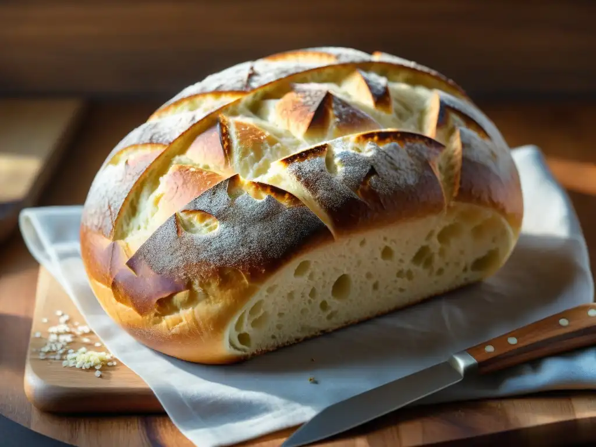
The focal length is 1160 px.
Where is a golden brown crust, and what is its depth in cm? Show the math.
Location: (295, 193)
Edge pixels: (83, 262), (471, 103)
Apparent size = √((471 − 83)² + (262 − 103)²) = 419 px
Actual size ≈ 22.0 cm
Depth = focal length × actual size ÷ apparent size = 1160 × 22.0 ÷ 419 = 60.9 cm
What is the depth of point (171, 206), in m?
0.594
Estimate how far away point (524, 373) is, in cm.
59.3
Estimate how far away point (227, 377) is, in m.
0.596
